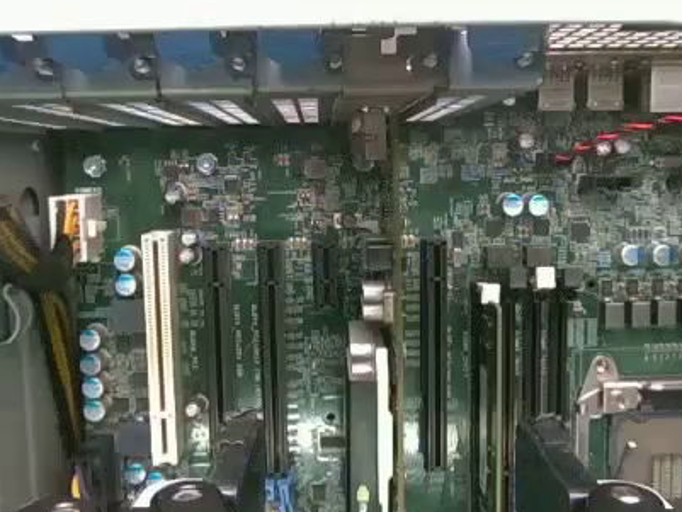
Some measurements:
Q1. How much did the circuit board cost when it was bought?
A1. Can't tell from the photo.

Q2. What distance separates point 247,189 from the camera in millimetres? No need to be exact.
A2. 252

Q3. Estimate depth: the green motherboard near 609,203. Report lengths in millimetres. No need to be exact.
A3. 256

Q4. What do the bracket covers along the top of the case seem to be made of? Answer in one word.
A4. Metal

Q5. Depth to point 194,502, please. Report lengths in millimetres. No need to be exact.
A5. 101

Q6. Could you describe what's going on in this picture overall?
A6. This is a view from above into an open computer case, showing a green circuit board with several expansion slots, capacitors and chips. A white slot stands out on the left near a bundle of yellow and black cables, and metal bracket covers line the top. Dark gripper parts show along the bottom edge.

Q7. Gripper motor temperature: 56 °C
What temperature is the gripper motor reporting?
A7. 56 °C

